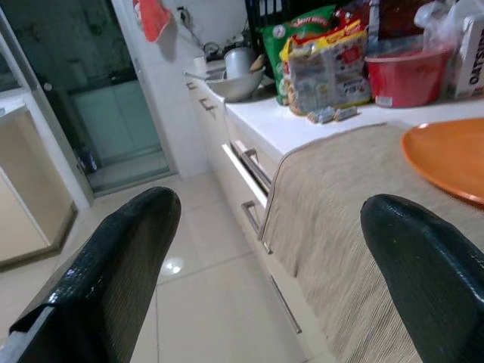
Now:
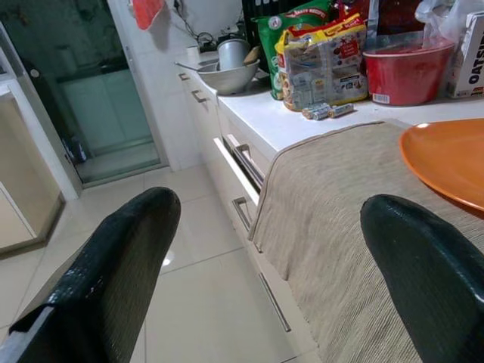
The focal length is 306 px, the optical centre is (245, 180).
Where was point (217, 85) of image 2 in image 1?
[224, 92]
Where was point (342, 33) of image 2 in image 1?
[344, 40]
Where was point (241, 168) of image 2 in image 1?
[249, 172]
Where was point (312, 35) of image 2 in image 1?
[315, 42]
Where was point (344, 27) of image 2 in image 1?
[346, 34]
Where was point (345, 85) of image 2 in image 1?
[349, 89]
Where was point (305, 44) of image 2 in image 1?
[309, 51]
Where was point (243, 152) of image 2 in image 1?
[251, 156]
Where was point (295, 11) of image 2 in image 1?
[298, 20]
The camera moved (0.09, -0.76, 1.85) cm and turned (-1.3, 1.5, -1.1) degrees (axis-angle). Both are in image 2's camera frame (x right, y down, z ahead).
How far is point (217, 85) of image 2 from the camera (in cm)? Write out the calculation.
In image 1: (224, 92)
Lens distortion: small
Without the rotation = (224, 92) rotated by (1.3, -1.5, 1.1) degrees = (218, 84)
Parallax in x = 218 - 217 = 1 px, too small to triangulate
Estimated depth: about 76.2 cm
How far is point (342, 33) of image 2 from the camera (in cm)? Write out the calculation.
In image 1: (344, 40)
Lens distortion: small
Without the rotation = (344, 40) rotated by (1.3, -1.5, 1.1) degrees = (339, 35)
Parallax in x = 339 - 342 = -3 px, too small to triangulate
Estimated depth: about 50.9 cm
